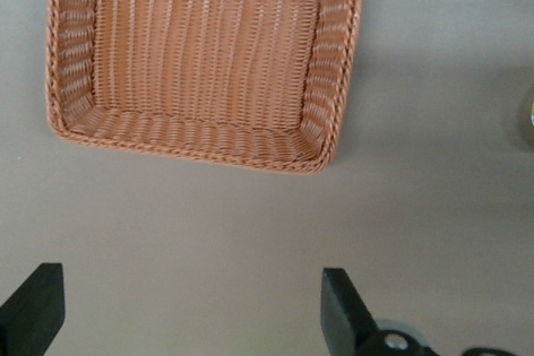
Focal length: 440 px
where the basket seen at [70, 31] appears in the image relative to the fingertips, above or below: above
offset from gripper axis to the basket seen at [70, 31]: 16.7 centimeters to the left, then 14.3 centimeters up
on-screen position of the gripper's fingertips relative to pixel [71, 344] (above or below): above
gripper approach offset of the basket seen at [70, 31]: 36.5 centimeters
